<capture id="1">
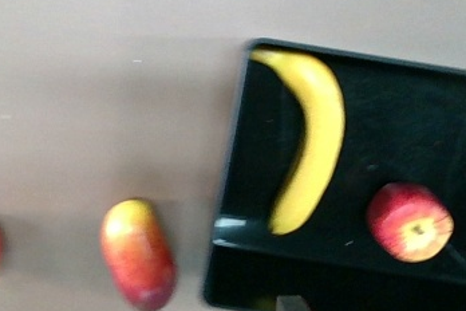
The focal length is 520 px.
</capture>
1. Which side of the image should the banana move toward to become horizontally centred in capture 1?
Left
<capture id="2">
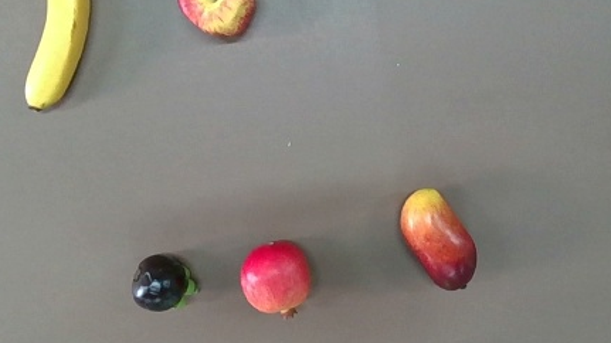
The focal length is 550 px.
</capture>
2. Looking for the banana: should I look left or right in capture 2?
Left
